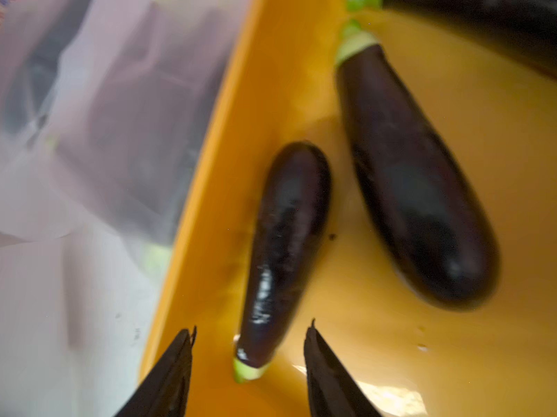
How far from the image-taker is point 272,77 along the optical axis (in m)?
0.136

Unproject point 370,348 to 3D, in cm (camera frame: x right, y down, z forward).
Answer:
(5.5, 8.1, 15.3)

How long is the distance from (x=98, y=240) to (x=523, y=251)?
33.1 cm

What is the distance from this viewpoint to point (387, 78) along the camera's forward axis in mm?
130

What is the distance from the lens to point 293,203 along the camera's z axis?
13.7 cm

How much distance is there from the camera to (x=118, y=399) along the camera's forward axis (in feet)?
0.689

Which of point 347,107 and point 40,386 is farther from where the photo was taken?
point 40,386

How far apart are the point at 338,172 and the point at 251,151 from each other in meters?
0.062

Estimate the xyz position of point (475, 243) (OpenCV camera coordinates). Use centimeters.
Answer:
(8.3, 1.4, 11.1)

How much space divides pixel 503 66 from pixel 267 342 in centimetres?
19.5

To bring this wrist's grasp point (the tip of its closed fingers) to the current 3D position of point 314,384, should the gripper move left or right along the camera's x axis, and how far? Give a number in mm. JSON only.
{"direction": "right", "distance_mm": 24}

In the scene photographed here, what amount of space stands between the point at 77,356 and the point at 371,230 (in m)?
0.319

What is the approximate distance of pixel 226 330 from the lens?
166 millimetres

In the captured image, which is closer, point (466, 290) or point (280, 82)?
point (466, 290)

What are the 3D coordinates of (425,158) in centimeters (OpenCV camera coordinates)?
(6.7, -2.2, 11.9)

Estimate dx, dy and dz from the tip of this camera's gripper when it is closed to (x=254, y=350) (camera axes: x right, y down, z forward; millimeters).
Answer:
(-4, 32, 51)

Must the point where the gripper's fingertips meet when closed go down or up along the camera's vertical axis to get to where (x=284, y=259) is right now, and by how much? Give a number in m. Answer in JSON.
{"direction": "up", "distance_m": 0.023}

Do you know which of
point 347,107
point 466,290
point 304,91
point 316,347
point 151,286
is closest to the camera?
point 316,347

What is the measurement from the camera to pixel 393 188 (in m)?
0.123

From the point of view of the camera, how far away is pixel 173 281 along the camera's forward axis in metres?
0.117

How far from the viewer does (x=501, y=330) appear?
13.6 cm

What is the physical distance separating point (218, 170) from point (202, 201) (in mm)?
18

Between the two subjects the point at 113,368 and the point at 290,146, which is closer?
the point at 290,146

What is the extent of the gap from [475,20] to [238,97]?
0.402ft

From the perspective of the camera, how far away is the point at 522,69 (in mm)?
140

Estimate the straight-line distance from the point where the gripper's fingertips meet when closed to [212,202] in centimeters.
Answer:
6.6

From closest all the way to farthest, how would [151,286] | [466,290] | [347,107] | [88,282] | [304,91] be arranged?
[466,290] → [347,107] → [304,91] → [151,286] → [88,282]
